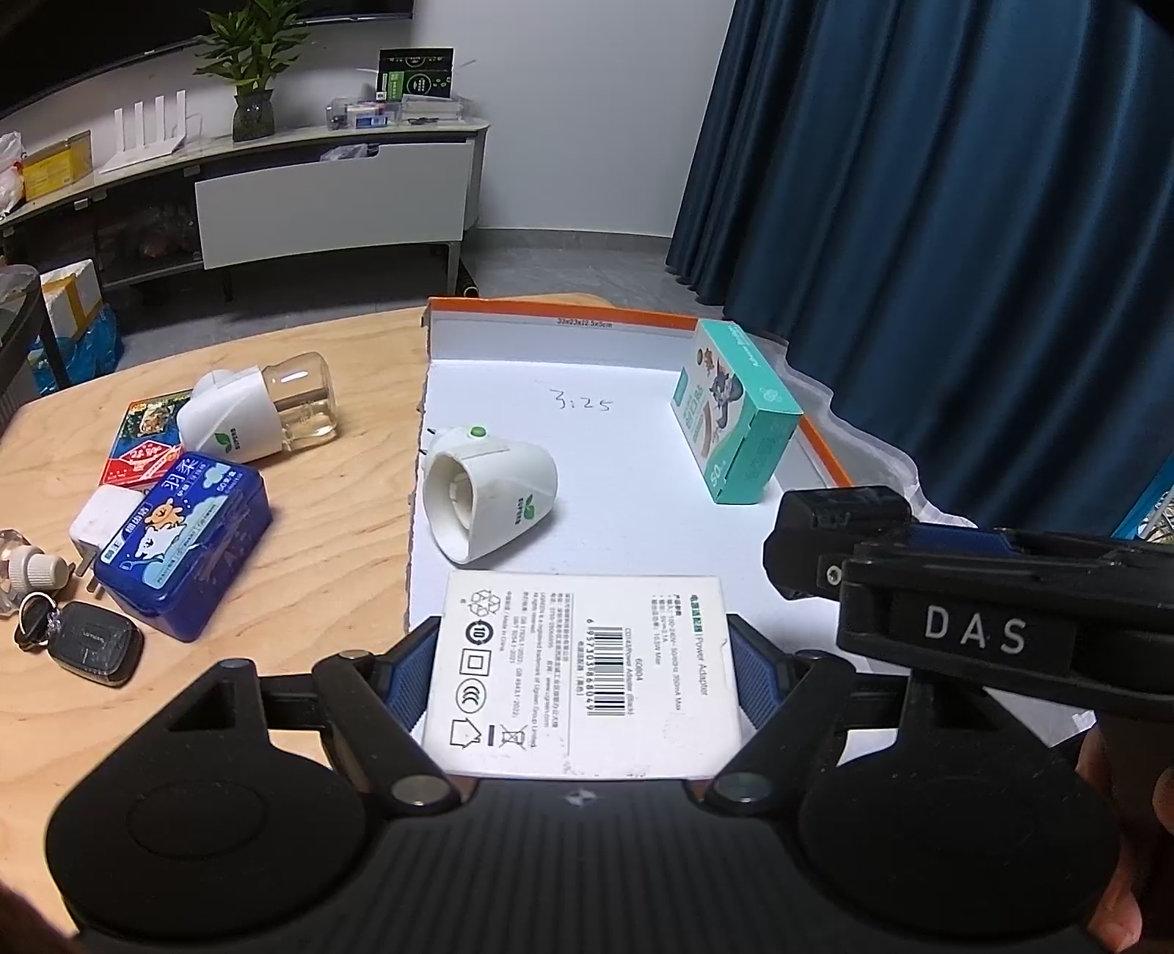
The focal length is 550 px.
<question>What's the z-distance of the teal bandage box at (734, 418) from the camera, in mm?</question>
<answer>It's 280 millimeters away.</answer>
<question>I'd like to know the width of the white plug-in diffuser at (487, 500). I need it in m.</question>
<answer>About 0.063 meters across.</answer>
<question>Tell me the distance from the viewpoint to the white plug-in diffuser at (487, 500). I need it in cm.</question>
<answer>21.8 centimeters from the camera.</answer>
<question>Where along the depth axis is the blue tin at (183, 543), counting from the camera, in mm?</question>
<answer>That's 187 millimeters.</answer>
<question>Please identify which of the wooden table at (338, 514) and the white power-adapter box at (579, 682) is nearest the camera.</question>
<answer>That's the white power-adapter box.</answer>
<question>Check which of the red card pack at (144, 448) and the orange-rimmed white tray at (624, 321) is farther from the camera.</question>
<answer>It's the orange-rimmed white tray.</answer>
